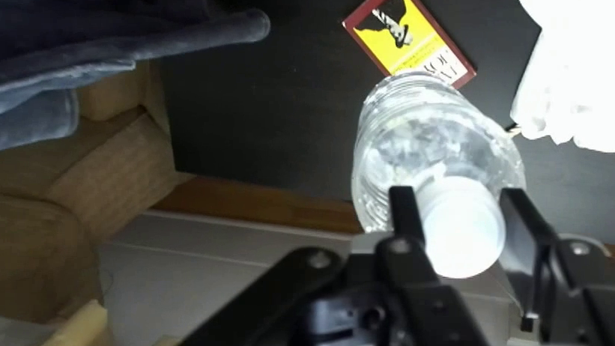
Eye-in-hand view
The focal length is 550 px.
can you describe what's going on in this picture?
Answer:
a black gripper is positioned around the white top of a clear plastic bottle on a dark surface. a small yellow and red item lies next to the bottle, with something white off to the right. on the left there's some dark blue fabric and a brown, boxy thing below it.
What depth would a depth sensor at the camera report for the little yellow-and-red box at pixel (409, 28) in millimeters?
Answer:
The little yellow-and-red box at pixel (409, 28) sits about 773 mm away.
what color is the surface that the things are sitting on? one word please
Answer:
black
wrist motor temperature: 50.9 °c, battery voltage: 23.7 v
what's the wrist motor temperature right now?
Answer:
the wrist motor is at 50.9 °c.
How much distance separates the camera from the white cap at pixel (463, 235) in millimeters?
Answer:
Around 161 mm.
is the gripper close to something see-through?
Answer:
yes, there's a clear bottle right at the gripper's jaws.
Tell me the distance between the camera and the surface at (452, 240). Report lengths in millimeters.
Answer:
Close to 162 mm.
